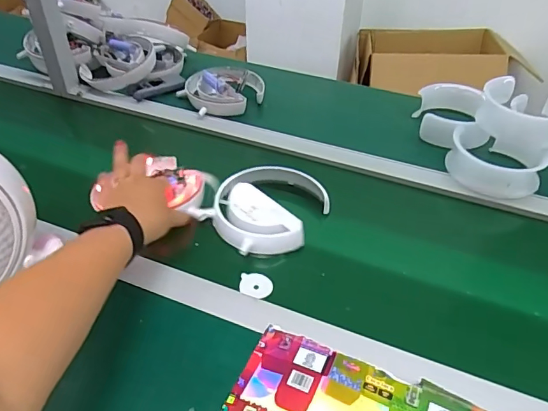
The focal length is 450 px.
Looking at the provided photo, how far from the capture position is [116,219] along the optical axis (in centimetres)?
45.8

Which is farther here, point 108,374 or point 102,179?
point 102,179

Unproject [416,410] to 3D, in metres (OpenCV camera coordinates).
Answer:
(0.135, 0.194, 0.428)

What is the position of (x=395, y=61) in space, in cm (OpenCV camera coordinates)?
(44.0, -52.1, 163.7)

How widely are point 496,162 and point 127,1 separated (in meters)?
2.04

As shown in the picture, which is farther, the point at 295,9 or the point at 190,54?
the point at 295,9

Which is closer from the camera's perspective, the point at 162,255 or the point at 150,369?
the point at 150,369

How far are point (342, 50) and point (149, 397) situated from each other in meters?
1.67

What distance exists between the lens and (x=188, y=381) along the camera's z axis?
44.8cm

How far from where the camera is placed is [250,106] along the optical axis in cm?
85.3

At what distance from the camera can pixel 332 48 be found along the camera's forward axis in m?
1.79

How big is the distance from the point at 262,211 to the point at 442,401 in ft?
1.00

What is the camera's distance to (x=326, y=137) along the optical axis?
1073mm

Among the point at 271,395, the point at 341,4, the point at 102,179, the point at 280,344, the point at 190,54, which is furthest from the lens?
the point at 341,4

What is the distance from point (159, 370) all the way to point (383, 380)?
0.23 m

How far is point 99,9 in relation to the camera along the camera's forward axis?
919 mm

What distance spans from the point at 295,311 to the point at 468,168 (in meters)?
0.37

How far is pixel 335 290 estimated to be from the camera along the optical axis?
550 mm

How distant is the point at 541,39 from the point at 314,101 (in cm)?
148.3

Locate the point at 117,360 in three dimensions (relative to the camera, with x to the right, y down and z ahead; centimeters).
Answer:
(-16.5, 16.3, 47.6)

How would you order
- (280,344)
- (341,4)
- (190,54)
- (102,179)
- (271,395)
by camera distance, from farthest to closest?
1. (341,4)
2. (190,54)
3. (102,179)
4. (280,344)
5. (271,395)

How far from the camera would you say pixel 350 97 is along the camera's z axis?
3.369ft

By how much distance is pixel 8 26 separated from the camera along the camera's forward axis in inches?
55.67
